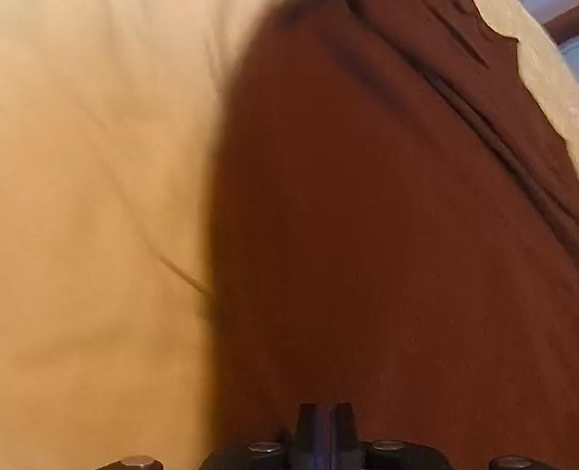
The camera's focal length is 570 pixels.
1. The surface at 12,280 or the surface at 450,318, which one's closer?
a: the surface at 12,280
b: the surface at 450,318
a
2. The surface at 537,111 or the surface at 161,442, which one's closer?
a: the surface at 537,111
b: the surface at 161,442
b
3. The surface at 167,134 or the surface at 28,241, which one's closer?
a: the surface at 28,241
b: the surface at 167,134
a
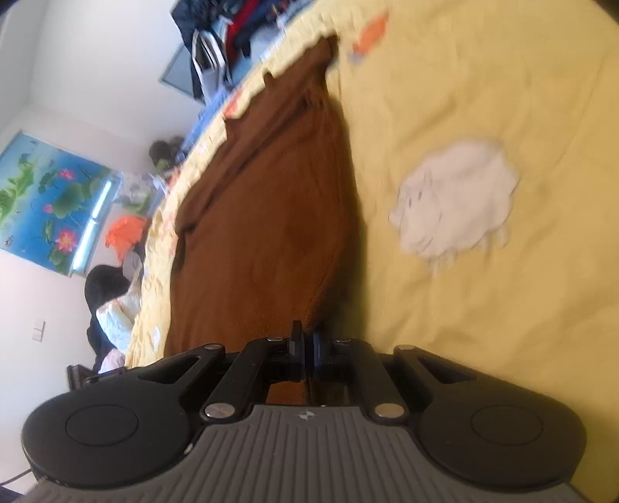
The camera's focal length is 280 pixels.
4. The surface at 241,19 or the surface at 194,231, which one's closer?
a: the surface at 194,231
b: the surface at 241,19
a
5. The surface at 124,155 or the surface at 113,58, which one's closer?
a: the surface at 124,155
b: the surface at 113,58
b
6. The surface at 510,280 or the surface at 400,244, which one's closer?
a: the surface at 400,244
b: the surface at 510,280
b
